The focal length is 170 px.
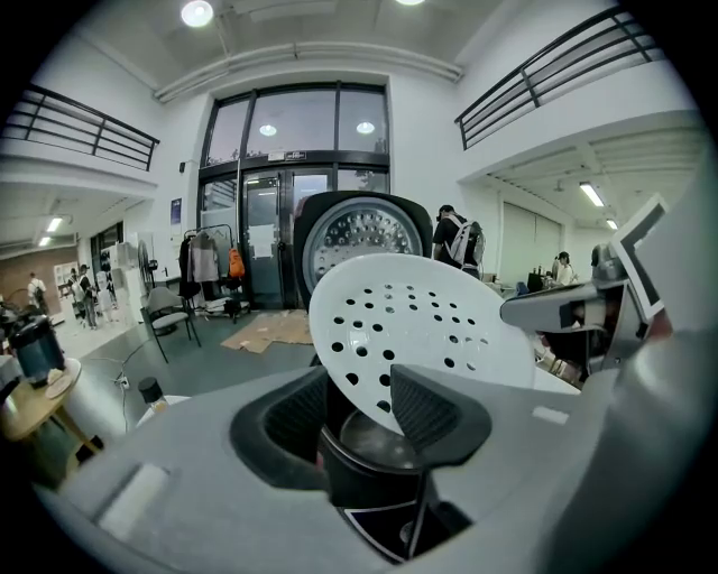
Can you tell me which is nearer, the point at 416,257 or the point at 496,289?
the point at 416,257

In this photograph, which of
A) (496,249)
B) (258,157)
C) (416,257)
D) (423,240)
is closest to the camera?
(416,257)

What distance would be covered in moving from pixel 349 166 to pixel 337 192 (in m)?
2.856

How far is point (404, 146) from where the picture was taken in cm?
220.3

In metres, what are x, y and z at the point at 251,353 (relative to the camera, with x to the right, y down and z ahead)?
(-1.131, 0.748, 1.598)

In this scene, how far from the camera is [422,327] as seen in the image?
0.147 m

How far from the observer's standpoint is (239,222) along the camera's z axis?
7.858ft

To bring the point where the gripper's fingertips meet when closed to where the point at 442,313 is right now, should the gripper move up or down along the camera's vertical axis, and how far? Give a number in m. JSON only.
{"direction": "up", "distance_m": 0.025}

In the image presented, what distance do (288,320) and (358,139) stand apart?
318.8 cm

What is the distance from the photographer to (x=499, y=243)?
2701 millimetres

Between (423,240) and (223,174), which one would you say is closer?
(423,240)

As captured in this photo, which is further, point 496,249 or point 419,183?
point 496,249

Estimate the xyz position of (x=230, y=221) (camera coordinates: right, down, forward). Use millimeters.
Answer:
(-2140, -1088, 2404)

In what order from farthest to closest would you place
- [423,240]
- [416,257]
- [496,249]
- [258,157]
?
[496,249] → [258,157] → [423,240] → [416,257]

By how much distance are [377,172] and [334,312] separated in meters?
3.105

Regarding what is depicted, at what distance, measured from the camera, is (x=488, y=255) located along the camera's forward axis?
274.5 cm

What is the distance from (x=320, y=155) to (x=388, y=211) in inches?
113.65

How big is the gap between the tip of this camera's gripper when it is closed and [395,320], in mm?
53

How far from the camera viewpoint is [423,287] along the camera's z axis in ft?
0.583

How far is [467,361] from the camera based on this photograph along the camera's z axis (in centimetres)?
12.9

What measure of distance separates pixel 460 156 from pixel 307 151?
2.522 metres

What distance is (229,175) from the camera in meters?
2.206

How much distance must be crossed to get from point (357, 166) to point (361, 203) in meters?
2.867

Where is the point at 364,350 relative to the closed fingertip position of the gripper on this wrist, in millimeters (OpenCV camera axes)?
(-2, -1, 21)

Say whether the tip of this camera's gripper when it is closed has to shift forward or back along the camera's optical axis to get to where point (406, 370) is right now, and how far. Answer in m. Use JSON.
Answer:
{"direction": "back", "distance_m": 0.027}

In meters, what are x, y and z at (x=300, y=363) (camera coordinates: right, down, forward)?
(-0.548, 0.773, 1.527)

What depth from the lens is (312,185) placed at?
97.04 inches
